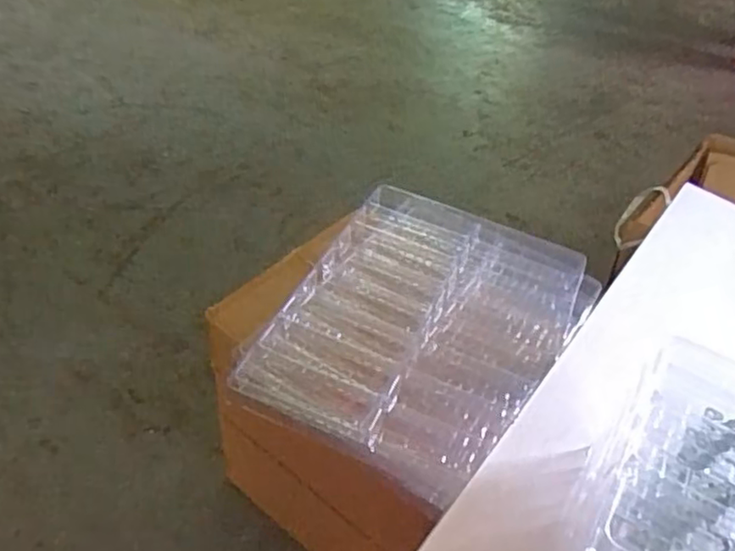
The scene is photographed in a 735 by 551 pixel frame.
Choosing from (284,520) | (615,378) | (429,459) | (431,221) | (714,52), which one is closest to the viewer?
(615,378)

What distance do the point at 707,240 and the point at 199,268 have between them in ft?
4.093

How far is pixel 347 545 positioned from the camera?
3.513 feet

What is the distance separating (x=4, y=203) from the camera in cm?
173.7

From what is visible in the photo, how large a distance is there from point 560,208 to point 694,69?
2.945 ft

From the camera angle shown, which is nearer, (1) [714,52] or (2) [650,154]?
(2) [650,154]

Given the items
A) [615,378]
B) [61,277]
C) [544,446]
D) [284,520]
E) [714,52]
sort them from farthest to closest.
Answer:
[714,52] → [61,277] → [284,520] → [615,378] → [544,446]

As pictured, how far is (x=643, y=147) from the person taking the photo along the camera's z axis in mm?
2103

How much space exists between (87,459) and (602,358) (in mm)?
1067

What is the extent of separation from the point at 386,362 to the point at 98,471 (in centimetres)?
75.7

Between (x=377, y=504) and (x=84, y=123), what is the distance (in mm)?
1602

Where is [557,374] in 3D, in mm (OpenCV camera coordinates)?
(168, 87, 555)

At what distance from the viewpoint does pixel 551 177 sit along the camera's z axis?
80.61 inches

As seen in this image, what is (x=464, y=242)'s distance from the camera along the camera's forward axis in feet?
3.144

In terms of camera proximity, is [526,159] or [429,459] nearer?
[429,459]

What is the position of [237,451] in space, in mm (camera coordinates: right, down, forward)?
(-219, 299, 1104)

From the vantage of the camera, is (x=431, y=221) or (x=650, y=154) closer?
(x=431, y=221)

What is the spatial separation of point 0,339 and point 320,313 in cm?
97.9

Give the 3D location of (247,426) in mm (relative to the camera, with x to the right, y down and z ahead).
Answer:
(-190, 242, 1039)

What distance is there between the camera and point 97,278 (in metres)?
1.607

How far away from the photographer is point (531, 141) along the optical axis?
215.6cm

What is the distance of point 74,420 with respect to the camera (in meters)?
1.332

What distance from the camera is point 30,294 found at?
1562 millimetres
